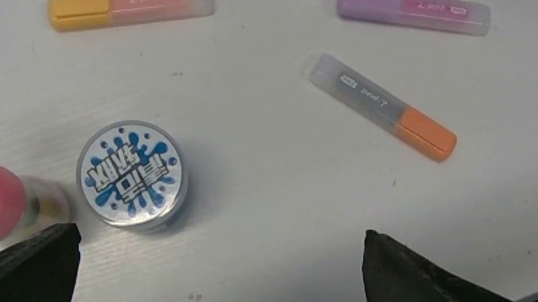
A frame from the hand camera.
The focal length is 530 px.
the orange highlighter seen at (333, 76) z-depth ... 37.8 cm
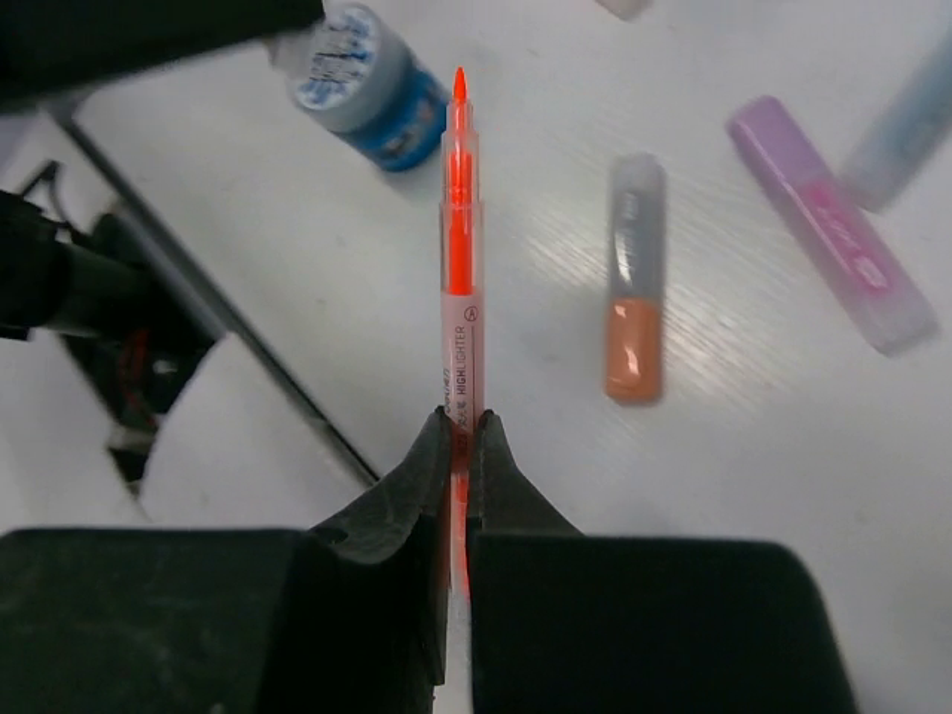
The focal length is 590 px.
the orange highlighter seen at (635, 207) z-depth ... 27.2 cm
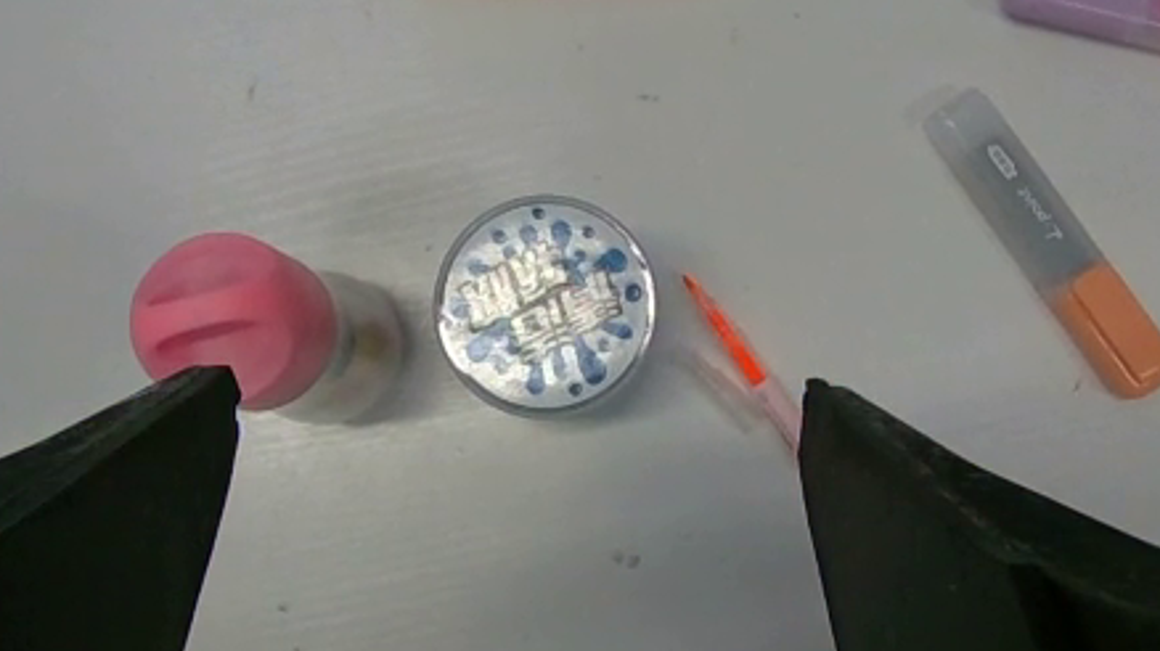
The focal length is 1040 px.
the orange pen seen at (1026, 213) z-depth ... 35.0 cm
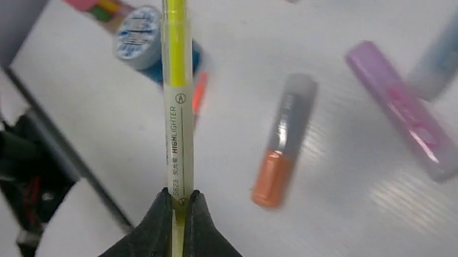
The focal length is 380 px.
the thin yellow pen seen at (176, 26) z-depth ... 11.2 cm
